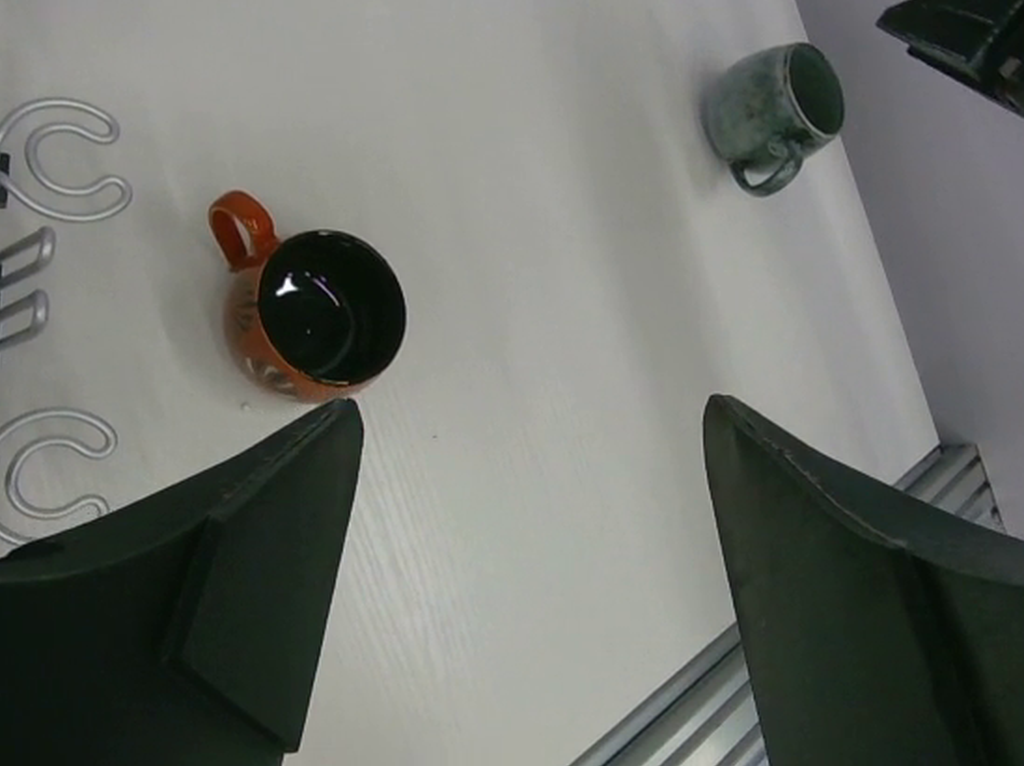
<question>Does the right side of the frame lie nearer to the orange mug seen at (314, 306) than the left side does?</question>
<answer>No.</answer>
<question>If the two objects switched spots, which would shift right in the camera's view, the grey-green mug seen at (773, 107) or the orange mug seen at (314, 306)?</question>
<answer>The orange mug.</answer>
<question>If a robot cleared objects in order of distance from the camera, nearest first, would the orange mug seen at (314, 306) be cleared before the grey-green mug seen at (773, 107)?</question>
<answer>Yes.</answer>
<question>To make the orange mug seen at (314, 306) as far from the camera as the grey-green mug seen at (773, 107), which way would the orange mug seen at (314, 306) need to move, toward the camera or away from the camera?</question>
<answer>Away from the camera.</answer>
